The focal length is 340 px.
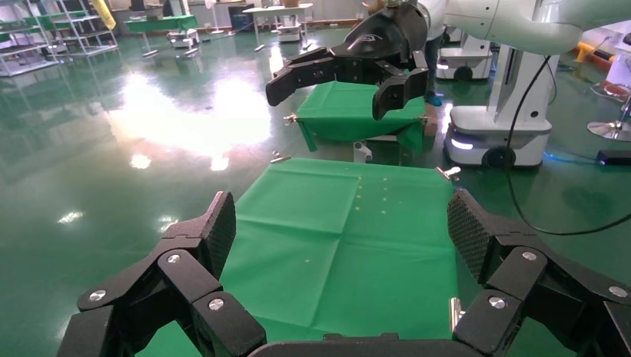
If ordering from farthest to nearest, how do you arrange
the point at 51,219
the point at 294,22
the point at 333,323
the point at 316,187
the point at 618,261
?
1. the point at 294,22
2. the point at 51,219
3. the point at 618,261
4. the point at 316,187
5. the point at 333,323

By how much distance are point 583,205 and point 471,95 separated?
1.88m

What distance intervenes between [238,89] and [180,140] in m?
1.18

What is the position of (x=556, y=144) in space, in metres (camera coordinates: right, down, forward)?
(1.607, -0.226, 2.197)

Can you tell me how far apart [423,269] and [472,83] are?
3479 mm

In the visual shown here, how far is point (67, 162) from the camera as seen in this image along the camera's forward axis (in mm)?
2369

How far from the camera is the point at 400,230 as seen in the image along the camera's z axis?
0.79 metres

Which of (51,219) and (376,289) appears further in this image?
(51,219)

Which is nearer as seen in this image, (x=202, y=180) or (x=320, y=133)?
(x=320, y=133)

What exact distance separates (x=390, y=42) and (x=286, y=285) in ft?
1.65

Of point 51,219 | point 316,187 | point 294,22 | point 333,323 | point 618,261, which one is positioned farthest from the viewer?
point 294,22

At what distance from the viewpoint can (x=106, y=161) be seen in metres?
2.36

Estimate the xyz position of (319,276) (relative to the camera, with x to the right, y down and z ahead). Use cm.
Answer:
(0.8, 20.1, 68.4)

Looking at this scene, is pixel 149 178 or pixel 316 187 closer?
pixel 316 187

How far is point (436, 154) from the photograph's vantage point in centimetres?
225.5

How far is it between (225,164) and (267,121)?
728 mm

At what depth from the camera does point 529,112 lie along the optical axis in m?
1.71

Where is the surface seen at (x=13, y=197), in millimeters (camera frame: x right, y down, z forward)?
(-1822, 116, 2022)

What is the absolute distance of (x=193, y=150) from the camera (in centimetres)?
249.4

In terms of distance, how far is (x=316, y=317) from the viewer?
60.5 centimetres

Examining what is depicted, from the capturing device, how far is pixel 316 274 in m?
0.69

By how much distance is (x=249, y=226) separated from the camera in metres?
0.80

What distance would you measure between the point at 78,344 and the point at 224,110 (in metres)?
3.21
